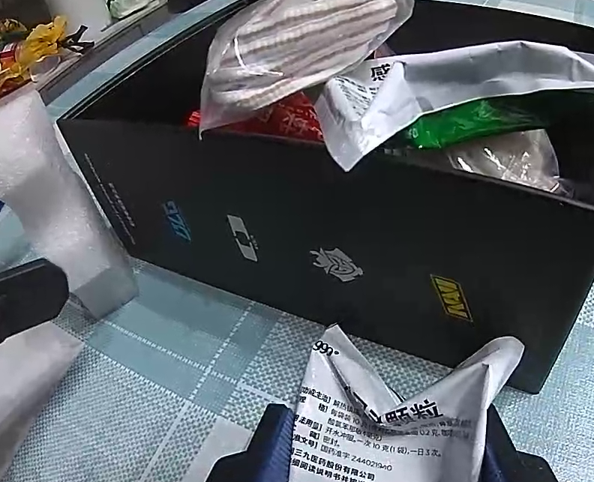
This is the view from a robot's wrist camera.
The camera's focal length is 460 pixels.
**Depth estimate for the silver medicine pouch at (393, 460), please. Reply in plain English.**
Somewhere near 4.4 inches.

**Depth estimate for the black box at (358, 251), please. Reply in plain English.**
Somewhere near 4.5 inches.

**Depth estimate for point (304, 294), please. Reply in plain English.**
Somewhere near 5.7 inches.

